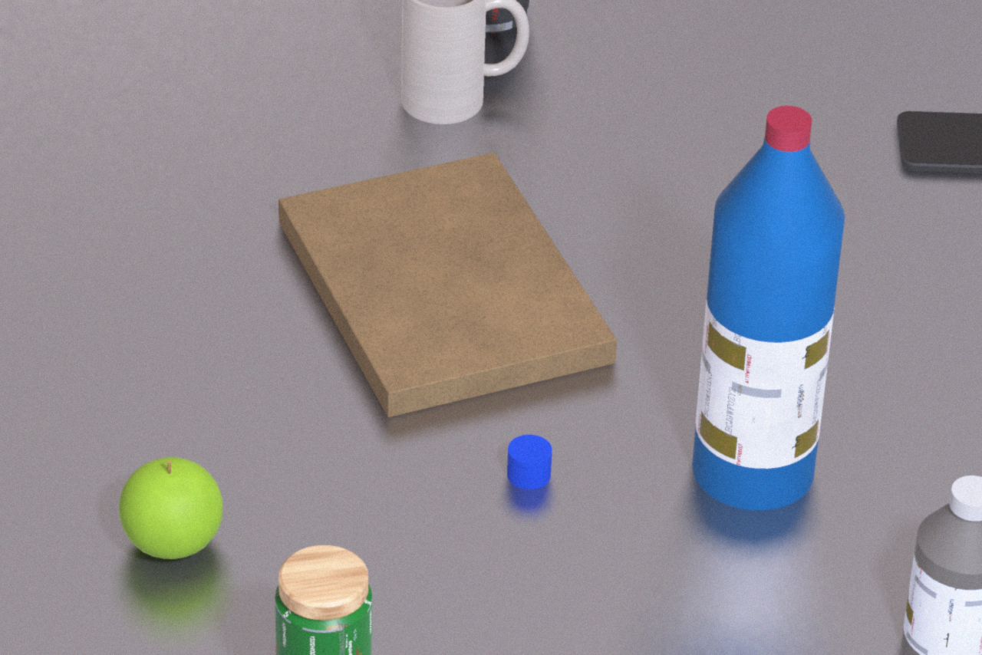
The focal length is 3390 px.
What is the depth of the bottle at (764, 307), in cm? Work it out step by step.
Actual size ≈ 8.7 cm
Edge pixels: (706, 302), (833, 313)
Size in the image = √((833 - 706)² + (313 - 302)²) = 127 px
Depth = focal length · actual size / size in the image = 3390 · 8.7 / 127 = 232.2 cm
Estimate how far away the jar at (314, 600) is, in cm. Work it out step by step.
Actual size ≈ 6.2 cm
Edge pixels: (275, 600), (371, 600)
Size in the image = 371 - 275 = 96 px
Depth = focal length · actual size / size in the image = 3390 · 6.2 / 96 = 218.9 cm
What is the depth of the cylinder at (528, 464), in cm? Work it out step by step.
Actual size ≈ 3.9 cm
Edge pixels: (528, 489), (530, 435)
Size in the image = √((530 - 528)² + (489 - 435)²) = 54 px
Depth = focal length · actual size / size in the image = 3390 · 3.9 / 54 = 244.8 cm
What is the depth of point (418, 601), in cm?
232.4
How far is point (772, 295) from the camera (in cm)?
227.9
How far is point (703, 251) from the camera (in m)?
2.630
